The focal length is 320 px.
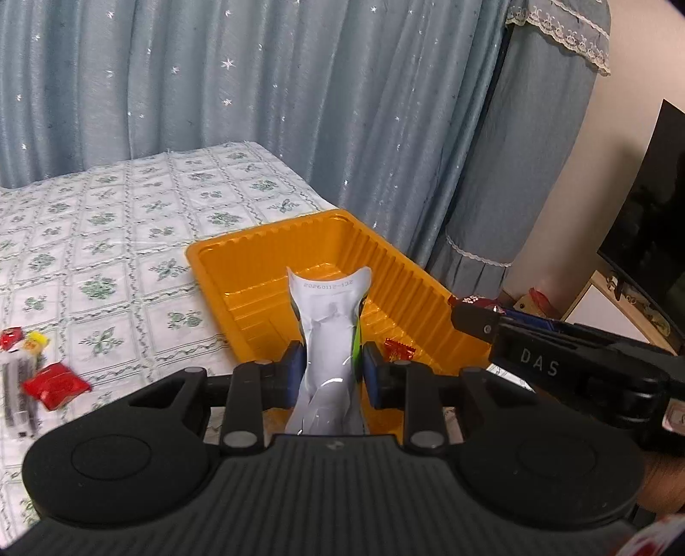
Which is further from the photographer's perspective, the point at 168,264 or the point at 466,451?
the point at 168,264

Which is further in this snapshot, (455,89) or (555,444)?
(455,89)

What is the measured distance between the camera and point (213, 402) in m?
0.09

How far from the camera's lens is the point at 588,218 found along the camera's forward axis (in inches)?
41.85

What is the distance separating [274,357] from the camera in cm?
29.7

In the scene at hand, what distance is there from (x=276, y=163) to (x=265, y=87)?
0.27 metres

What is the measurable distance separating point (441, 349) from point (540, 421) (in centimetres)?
26.9

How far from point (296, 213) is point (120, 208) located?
306 mm

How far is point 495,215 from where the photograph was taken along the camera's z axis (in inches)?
44.50

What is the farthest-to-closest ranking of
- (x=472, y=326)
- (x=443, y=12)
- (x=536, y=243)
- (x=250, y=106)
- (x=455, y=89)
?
1. (x=536, y=243)
2. (x=455, y=89)
3. (x=443, y=12)
4. (x=250, y=106)
5. (x=472, y=326)

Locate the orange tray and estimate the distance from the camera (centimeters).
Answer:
[240, 252], 34.3 centimeters

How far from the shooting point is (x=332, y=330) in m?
0.15

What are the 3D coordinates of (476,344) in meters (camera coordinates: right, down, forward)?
(0.137, 0.071, 0.281)

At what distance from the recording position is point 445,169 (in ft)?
4.10

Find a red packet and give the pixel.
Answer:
(56, 385)

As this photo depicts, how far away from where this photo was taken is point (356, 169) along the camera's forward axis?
1.03m

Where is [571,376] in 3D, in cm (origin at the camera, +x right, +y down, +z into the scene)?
(8.8, 3.9, 9.0)

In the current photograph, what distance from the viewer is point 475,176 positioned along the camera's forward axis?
3.742 feet

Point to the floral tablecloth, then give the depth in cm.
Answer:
[107,240], 38.0 cm

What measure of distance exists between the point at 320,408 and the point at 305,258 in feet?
0.94
